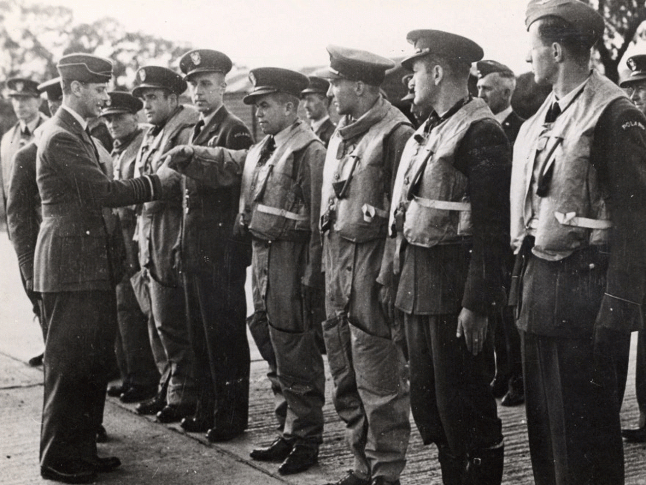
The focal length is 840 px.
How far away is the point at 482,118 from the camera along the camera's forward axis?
367 cm

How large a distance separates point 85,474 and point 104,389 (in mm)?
548

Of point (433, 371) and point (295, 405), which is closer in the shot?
point (433, 371)

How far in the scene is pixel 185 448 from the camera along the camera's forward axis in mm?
5293

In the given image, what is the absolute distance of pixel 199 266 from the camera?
18.0 ft

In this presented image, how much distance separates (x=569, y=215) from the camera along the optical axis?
3.13m

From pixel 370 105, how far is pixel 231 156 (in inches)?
47.3

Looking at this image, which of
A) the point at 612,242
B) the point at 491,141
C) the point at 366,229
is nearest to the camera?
the point at 612,242

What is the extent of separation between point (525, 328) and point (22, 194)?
144 inches

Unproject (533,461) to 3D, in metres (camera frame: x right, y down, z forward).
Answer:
(0.87, 0.91, 3.50)

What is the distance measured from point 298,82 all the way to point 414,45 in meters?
1.36

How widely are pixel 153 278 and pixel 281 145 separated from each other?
1.58 m

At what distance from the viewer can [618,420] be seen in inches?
127

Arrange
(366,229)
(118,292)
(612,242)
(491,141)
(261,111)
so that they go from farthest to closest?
(118,292)
(261,111)
(366,229)
(491,141)
(612,242)

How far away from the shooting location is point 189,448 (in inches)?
208

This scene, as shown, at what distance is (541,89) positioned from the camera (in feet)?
26.3

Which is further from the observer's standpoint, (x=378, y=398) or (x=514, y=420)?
(x=514, y=420)

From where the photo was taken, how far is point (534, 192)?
3309 mm

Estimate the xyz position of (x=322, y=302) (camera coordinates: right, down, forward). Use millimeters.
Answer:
(-1, 372, 5207)

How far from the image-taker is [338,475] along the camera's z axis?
185 inches

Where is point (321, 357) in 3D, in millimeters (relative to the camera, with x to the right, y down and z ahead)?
(-8, 684, 5008)

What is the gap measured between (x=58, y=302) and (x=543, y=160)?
2933mm

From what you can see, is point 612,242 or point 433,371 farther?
point 433,371
